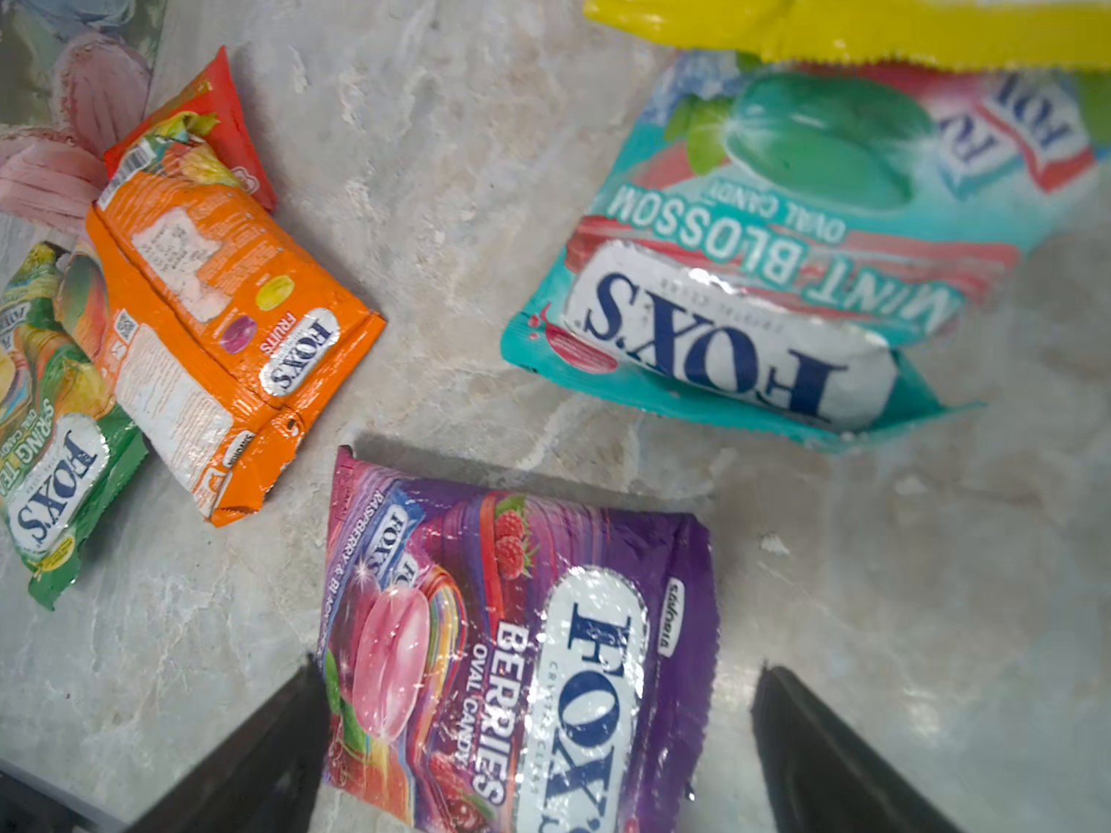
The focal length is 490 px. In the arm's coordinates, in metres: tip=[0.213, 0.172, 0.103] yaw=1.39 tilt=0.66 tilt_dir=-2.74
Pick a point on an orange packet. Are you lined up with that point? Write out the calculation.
Orange packet: pixel (235, 334)
Spot straight below the gripper: (623, 595)
Offset right in the picture ~ -0.167 m
Offset up in the picture ~ 0.091 m
Picture right, in the arm's axes = (cos(yaw), sin(yaw)) = (cos(1.39), sin(1.39)) = (0.180, 0.984)
Picture up, in the arm's axes = (-sin(yaw), cos(yaw)) = (-0.984, 0.180)
Move = offset right * picture right + offset up * picture up = -0.167 * (0.180, 0.984) + 0.091 * (-0.984, 0.180) = (-0.120, -0.148) m
Target = tip + move = (0.213, 0.172) + (-0.120, -0.148) = (0.093, 0.024) m
Length of the move = sqrt((-0.120)**2 + (-0.148)**2) = 0.191 m
Lined up (within 0.02 m)? 0.191 >= 0.02, so no
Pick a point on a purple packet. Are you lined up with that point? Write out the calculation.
Purple packet: pixel (519, 640)
Spot straight below the gripper: (623, 595)
Offset right in the picture ~ -0.034 m
Offset up in the picture ~ -0.015 m
Picture right, in the arm's axes = (cos(yaw), sin(yaw)) = (cos(1.39), sin(1.39)) = (0.180, 0.984)
Picture up, in the arm's axes = (-sin(yaw), cos(yaw)) = (-0.984, 0.180)
Move = offset right * picture right + offset up * picture up = -0.034 * (0.180, 0.984) + (-0.015) * (-0.984, 0.180) = (0.009, -0.036) m
Target = tip + move = (0.213, 0.172) + (0.009, -0.036) = (0.222, 0.136) m
Length of the move = sqrt(0.009**2 + (-0.036)**2) = 0.037 m
Lined up (within 0.02 m)? 0.037 >= 0.02, so no
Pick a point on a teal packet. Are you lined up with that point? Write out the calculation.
Teal packet: pixel (818, 208)
Spot straight below the gripper: (623, 595)
Offset right in the picture ~ 0.056 m
Offset up in the picture ~ 0.099 m
Picture right, in the arm's axes = (cos(yaw), sin(yaw)) = (cos(1.39), sin(1.39)) = (0.180, 0.984)
Picture up, in the arm's axes = (-sin(yaw), cos(yaw)) = (-0.984, 0.180)
Move = offset right * picture right + offset up * picture up = 0.056 * (0.180, 0.984) + 0.099 * (-0.984, 0.180) = (-0.087, 0.073) m
Target = tip + move = (0.213, 0.172) + (-0.087, 0.073) = (0.126, 0.245) m
Length of the move = sqrt((-0.087)**2 + 0.073**2) = 0.114 m
Lined up (within 0.02 m)? 0.114 >= 0.02, so no
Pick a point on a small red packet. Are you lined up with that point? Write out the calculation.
Small red packet: pixel (211, 95)
Spot straight below the gripper: (623, 595)
Offset right in the picture ~ -0.208 m
Offset up in the picture ~ 0.213 m
Picture right, in the arm's axes = (cos(yaw), sin(yaw)) = (cos(1.39), sin(1.39)) = (0.180, 0.984)
Picture up, in the arm's axes = (-sin(yaw), cos(yaw)) = (-0.984, 0.180)
Move = offset right * picture right + offset up * picture up = -0.208 * (0.180, 0.984) + 0.213 * (-0.984, 0.180) = (-0.247, -0.166) m
Target = tip + move = (0.213, 0.172) + (-0.247, -0.166) = (-0.034, 0.006) m
Length of the move = sqrt((-0.247)**2 + (-0.166)**2) = 0.298 m
Lined up (within 0.02 m)? 0.298 >= 0.02, so no
